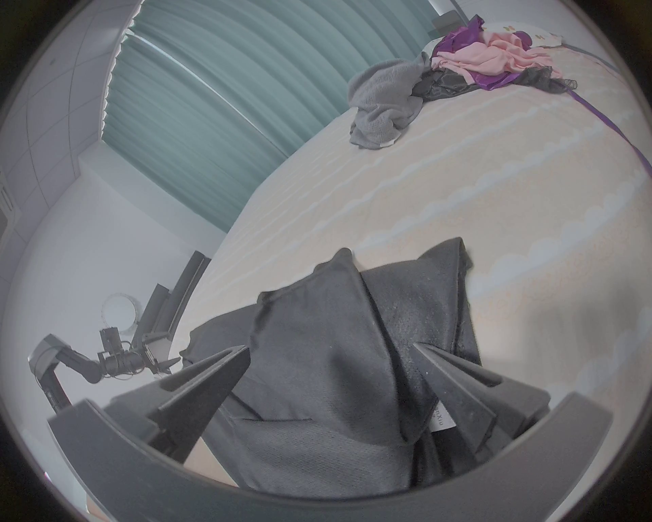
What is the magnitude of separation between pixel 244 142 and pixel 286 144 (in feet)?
1.410

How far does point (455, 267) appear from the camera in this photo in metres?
0.090

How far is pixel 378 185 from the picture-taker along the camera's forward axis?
21.1 cm

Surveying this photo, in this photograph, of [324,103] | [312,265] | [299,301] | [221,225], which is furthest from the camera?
[221,225]

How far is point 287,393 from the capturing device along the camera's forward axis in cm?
12.1

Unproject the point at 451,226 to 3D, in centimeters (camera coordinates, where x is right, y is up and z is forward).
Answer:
(9.8, 2.7, 11.7)

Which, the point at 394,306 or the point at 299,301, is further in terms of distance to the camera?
the point at 299,301

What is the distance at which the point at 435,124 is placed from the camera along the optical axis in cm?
19.8

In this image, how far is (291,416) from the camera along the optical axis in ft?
0.347

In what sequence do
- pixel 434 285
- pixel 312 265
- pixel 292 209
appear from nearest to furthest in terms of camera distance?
pixel 434 285 < pixel 312 265 < pixel 292 209

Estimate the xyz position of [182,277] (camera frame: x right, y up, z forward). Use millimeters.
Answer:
(-1780, -205, 1808)

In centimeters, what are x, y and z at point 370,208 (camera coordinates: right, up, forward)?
(5.2, 6.0, 19.4)

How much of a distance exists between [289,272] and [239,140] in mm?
1785

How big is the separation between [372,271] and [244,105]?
5.882ft

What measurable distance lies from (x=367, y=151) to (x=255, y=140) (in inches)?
62.56

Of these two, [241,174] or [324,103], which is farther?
[241,174]

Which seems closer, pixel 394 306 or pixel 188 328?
pixel 394 306

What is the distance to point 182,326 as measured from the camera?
25.58 inches

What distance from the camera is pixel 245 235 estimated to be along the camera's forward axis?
0.588 metres

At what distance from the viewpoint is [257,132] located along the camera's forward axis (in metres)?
1.310

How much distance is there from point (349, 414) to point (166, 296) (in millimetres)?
2477

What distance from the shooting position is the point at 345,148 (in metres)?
0.385

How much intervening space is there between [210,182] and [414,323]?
2381 millimetres
